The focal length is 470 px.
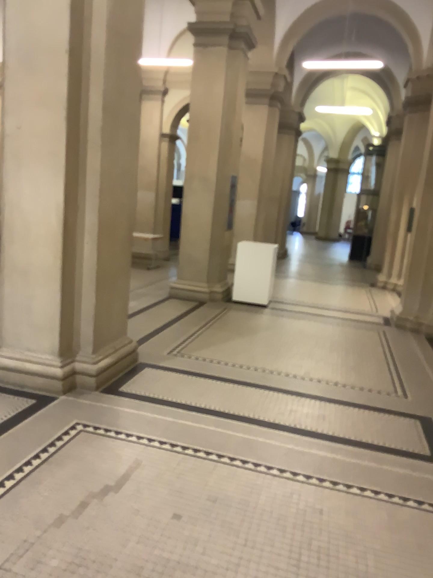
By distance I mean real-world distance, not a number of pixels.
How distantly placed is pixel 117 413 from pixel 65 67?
2.56 metres

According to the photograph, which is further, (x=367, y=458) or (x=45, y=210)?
(x=45, y=210)

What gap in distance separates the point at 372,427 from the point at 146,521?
2013 mm

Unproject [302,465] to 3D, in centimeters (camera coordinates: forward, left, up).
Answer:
(301, -55, -116)

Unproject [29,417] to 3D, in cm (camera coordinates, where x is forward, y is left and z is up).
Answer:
(328, 129, -94)

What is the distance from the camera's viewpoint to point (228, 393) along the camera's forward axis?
4047 mm

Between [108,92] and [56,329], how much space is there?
190 cm

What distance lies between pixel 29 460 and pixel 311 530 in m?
1.63

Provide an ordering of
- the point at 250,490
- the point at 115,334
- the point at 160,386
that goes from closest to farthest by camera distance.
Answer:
1. the point at 250,490
2. the point at 160,386
3. the point at 115,334

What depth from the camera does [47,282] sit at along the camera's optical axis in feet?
12.1

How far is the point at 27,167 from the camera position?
142 inches

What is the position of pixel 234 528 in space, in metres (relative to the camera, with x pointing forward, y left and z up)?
(2.37, -0.09, -1.23)

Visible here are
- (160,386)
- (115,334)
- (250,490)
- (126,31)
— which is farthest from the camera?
(115,334)

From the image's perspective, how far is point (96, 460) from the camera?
9.32 ft

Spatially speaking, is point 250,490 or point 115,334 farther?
point 115,334

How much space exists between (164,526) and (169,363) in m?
2.30

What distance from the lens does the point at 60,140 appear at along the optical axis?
3523 millimetres

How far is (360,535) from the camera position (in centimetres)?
240

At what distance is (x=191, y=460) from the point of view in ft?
9.65

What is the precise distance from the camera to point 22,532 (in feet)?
7.22

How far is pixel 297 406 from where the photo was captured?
12.8 ft

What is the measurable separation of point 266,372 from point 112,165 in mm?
2369

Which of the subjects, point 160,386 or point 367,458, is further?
point 160,386
